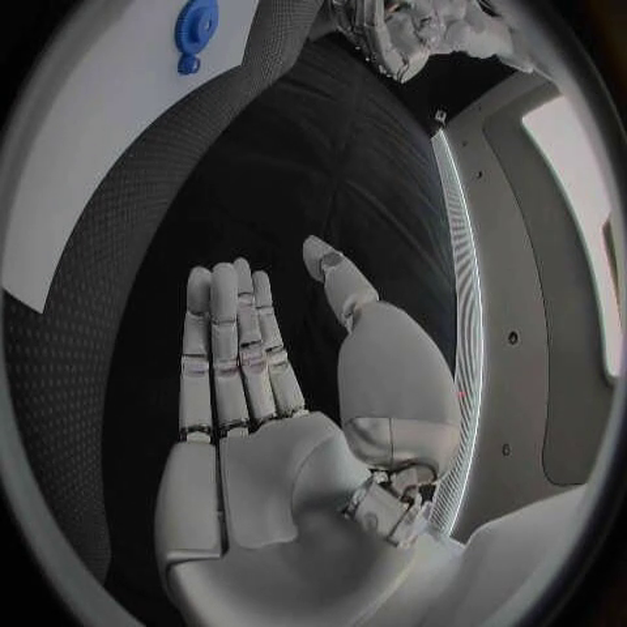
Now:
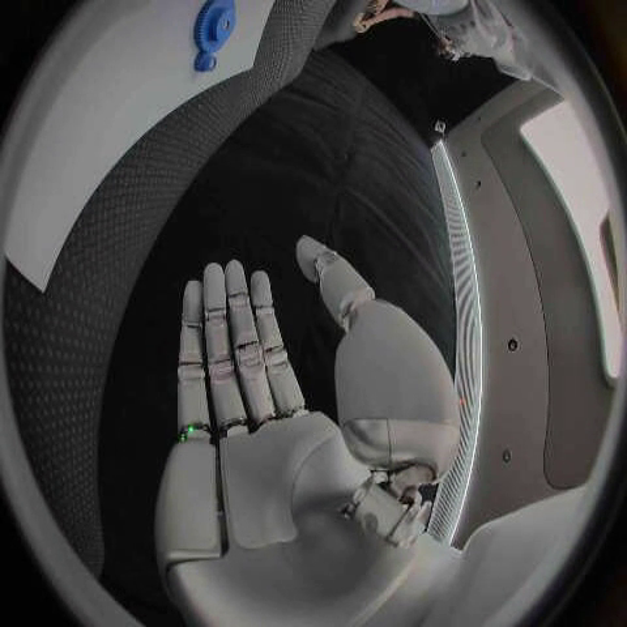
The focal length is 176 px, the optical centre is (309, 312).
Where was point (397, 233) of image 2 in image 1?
[397, 225]
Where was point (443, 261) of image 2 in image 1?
[444, 255]
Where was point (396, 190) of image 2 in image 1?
[396, 181]
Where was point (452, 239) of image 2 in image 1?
[453, 232]
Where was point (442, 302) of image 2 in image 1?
[442, 295]
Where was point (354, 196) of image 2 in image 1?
[353, 189]
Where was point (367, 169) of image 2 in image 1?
[367, 160]
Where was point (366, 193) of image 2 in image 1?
[365, 186]
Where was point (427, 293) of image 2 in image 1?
[428, 286]
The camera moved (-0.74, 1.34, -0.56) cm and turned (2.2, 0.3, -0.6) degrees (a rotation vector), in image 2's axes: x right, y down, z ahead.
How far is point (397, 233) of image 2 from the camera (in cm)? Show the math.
In image 1: (397, 225)
Lens distortion: too large to triangulate
Depth by eye ≈ 101.4 cm
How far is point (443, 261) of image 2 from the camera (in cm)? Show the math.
In image 1: (444, 255)
Lens distortion: too large to triangulate
Depth by eye ≈ 133.0 cm
